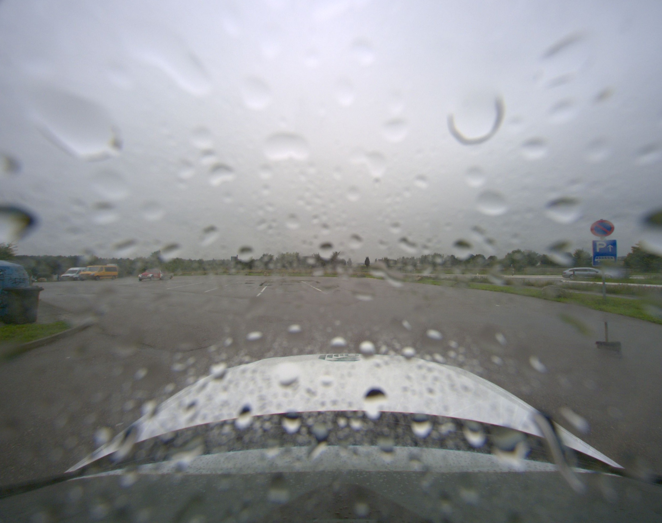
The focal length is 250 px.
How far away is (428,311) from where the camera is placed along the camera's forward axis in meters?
7.84

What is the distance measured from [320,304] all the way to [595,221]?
10216 mm

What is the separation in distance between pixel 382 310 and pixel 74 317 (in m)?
9.12

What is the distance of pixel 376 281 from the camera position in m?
23.8

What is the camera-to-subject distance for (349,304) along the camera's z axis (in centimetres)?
980

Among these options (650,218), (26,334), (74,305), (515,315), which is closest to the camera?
(26,334)

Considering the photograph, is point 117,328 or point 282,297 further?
point 282,297

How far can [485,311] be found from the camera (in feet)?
25.2

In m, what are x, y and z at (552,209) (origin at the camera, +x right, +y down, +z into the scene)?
(8.13, -1.88, 9.28)

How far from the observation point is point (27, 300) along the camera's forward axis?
20.6 ft

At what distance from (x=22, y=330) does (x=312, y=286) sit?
14.9 meters

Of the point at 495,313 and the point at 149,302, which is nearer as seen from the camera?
the point at 495,313

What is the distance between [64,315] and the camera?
24.8ft

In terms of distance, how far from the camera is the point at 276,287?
19.5 metres

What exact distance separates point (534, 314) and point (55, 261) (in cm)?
7396

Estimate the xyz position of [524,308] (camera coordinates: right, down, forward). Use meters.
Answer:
(6.10, 1.53, 8.01)

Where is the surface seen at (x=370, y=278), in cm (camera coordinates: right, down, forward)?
(397, 212, 2799)

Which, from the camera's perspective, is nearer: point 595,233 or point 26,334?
point 26,334

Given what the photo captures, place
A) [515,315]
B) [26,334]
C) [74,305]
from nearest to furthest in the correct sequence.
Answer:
[26,334]
[515,315]
[74,305]

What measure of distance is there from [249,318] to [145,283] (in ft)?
105

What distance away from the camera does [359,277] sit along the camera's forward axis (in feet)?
105

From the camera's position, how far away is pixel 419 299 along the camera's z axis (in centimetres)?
1064

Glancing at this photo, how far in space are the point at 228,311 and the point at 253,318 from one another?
6.17 ft
